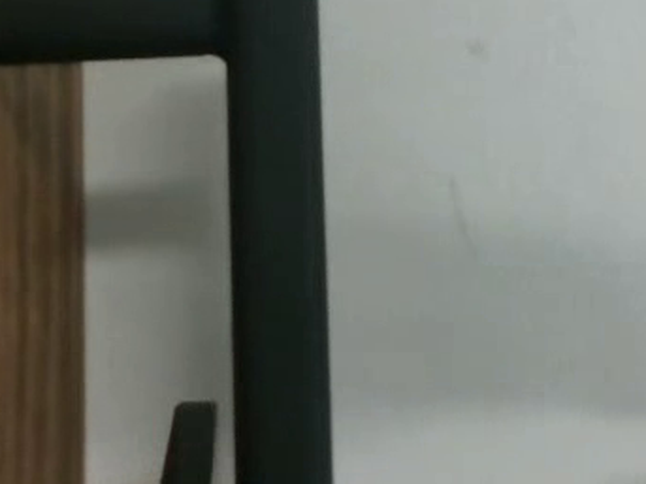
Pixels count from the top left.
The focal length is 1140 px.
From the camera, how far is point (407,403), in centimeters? 24.3 cm
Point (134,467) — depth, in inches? 9.7 in
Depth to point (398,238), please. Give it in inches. 9.7 in
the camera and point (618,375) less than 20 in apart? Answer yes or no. Yes
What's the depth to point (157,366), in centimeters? 25.0 cm
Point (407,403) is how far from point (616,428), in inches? 1.7 in
